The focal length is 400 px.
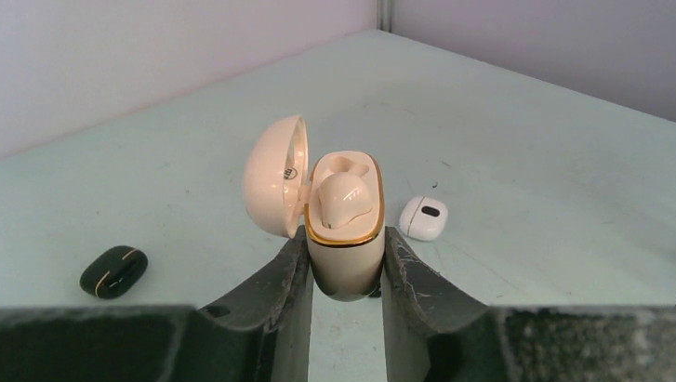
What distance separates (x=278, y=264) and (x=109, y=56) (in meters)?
0.616

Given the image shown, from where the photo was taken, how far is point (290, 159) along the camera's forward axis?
0.381 feet

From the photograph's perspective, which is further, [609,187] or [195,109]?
[195,109]

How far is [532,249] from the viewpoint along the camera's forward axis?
0.389m

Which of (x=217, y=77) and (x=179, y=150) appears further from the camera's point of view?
(x=217, y=77)

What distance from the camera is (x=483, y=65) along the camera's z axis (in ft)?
2.402

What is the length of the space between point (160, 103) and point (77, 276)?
35.1 centimetres

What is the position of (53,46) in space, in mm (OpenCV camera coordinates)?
(-375, -192, 541)

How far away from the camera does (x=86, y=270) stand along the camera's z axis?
0.372 meters

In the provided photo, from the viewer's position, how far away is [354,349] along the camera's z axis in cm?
32.2

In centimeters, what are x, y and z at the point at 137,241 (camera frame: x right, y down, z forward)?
(-20.9, 5.2, 42.6)

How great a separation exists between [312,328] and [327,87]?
1.488ft

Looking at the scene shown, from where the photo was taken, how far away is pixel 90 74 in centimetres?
58.6

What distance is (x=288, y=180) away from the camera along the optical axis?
0.367 feet

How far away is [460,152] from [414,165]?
0.070 meters

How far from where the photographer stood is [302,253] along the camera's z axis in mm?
115

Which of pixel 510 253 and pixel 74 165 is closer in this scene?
pixel 510 253

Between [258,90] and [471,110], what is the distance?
1.157 feet

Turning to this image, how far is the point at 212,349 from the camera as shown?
45 millimetres

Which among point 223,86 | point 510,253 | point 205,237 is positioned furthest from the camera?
point 223,86

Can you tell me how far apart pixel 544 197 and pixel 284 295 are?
43.9cm

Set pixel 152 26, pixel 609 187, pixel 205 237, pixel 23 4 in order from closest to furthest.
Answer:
pixel 205 237, pixel 609 187, pixel 23 4, pixel 152 26

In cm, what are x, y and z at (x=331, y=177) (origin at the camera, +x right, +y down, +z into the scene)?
(-0.2, -0.4, 11.3)
